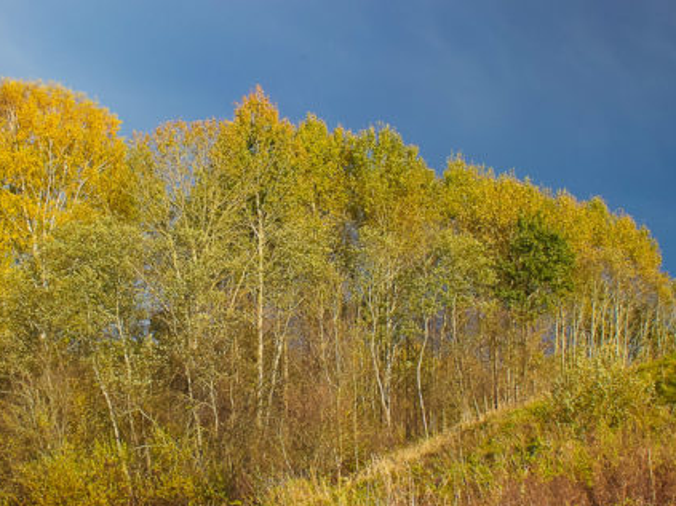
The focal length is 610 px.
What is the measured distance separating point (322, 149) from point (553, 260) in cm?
1121

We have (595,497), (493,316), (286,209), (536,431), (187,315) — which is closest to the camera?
(595,497)

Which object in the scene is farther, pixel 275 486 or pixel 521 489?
pixel 275 486

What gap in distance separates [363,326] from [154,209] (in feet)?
29.1

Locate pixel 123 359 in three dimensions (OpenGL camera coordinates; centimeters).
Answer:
(-658, -329, -1818)

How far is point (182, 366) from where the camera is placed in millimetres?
17541

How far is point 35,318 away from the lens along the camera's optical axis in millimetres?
18179

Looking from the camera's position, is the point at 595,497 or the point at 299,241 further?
the point at 299,241

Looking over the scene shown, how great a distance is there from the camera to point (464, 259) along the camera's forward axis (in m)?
23.5

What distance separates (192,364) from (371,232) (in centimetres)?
891

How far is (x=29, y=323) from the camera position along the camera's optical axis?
18.3 metres

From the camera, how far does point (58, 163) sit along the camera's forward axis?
887 inches

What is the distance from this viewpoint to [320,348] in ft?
67.2

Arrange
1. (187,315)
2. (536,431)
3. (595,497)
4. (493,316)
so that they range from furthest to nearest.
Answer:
1. (493,316)
2. (187,315)
3. (536,431)
4. (595,497)

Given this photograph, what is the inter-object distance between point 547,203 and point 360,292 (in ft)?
38.3

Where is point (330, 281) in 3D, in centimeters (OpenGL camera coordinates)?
(-35, -107, -2177)

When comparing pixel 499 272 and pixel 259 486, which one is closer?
pixel 259 486

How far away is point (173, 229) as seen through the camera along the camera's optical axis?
62.8 ft

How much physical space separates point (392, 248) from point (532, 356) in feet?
25.7

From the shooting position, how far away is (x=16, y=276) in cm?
1864

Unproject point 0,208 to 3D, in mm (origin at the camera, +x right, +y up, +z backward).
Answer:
(-11479, 1482, -20317)

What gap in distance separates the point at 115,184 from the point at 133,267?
6295 mm

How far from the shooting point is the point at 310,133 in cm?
2452
